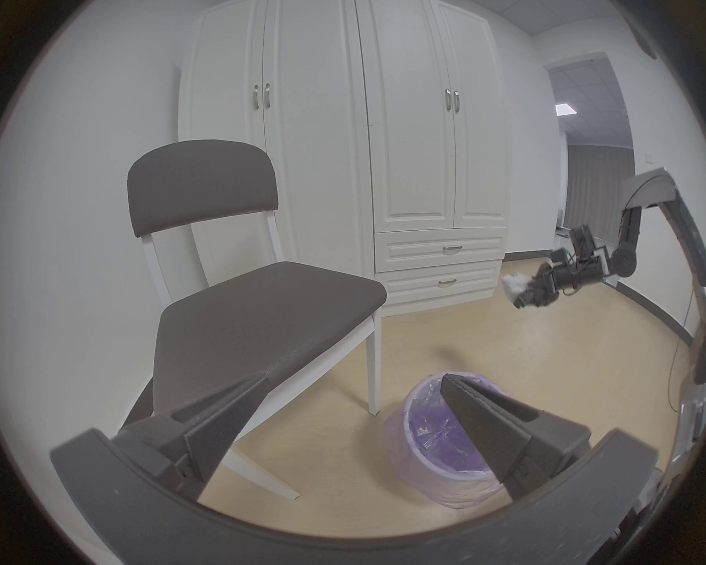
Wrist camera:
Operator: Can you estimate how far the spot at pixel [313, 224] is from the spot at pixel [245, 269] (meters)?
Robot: They're about 0.360 m apart.
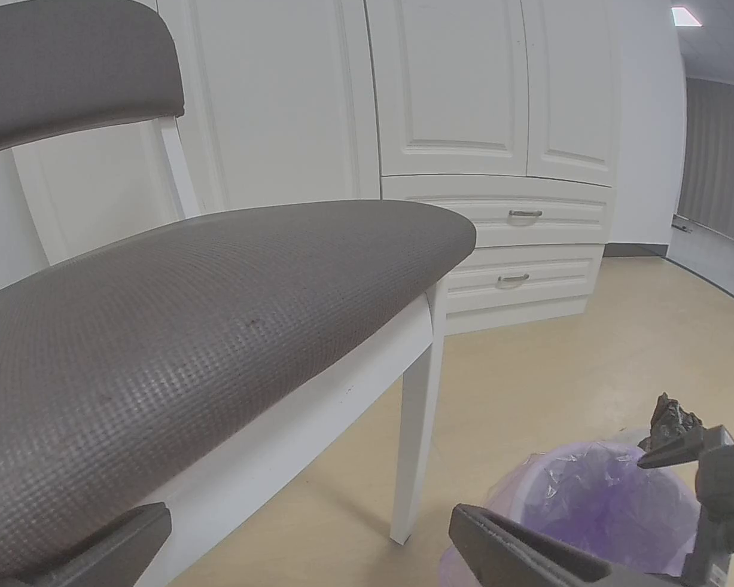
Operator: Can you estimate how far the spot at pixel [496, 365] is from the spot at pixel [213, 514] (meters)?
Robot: They're about 0.812 m apart.
